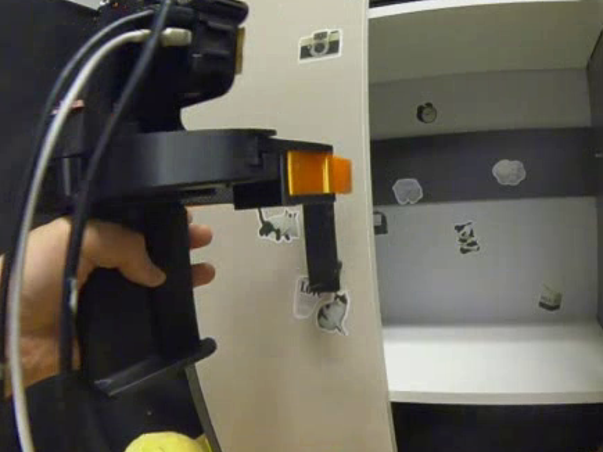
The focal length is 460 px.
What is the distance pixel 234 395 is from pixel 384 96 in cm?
47.9

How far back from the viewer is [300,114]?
0.341m

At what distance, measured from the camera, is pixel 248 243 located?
0.368 meters

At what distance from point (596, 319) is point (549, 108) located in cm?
34.8

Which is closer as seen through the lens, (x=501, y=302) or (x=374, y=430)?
(x=374, y=430)

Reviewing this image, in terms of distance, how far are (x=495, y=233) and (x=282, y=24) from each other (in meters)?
0.414

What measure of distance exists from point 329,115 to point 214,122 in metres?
0.105

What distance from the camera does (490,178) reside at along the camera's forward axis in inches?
21.90

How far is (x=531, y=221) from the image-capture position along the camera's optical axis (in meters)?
0.538

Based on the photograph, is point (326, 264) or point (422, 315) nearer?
point (326, 264)

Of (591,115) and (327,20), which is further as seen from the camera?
(591,115)

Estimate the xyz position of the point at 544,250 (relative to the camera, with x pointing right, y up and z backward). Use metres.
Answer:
(0.324, -0.034, -0.533)

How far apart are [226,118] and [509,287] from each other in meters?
0.447

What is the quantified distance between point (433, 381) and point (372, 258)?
0.155 metres

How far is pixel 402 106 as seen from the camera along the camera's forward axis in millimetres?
599

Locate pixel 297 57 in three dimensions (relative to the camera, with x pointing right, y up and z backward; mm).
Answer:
(-13, 152, -339)

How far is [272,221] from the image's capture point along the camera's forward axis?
360 mm

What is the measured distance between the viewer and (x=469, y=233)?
0.574m

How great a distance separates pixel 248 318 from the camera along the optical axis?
1.247 ft

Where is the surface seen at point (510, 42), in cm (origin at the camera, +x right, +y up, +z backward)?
(22.6, 25.7, -44.7)

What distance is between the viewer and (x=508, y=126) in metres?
0.544
